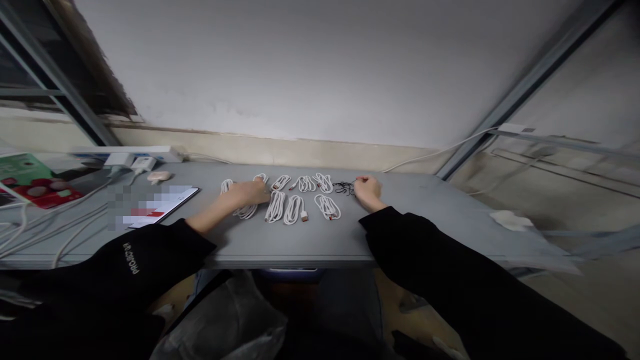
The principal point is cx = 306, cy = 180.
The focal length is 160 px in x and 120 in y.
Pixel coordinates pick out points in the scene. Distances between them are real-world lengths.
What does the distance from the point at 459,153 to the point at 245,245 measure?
73.8 centimetres

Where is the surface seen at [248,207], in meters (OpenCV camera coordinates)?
(-0.121, 0.074, 0.327)

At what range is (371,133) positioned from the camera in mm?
511

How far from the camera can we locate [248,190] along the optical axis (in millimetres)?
285

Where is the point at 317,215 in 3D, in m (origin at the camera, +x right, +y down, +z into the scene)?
(0.023, 0.099, 0.341)

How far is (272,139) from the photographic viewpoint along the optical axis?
51.2 cm

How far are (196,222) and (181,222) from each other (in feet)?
0.094

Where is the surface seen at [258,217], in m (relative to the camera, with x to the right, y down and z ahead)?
(-0.098, 0.099, 0.320)

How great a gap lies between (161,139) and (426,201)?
81.5 cm

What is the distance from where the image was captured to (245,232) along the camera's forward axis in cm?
28.4

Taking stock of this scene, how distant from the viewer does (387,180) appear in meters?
0.568

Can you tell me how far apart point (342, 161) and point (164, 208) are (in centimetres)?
51.2

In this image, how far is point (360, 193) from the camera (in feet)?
1.157

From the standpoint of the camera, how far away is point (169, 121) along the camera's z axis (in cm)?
46.1

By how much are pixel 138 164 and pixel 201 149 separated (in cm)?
16.8

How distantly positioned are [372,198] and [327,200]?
102 millimetres

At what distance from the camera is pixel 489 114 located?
46.0 cm

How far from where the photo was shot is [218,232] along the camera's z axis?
9.78 inches
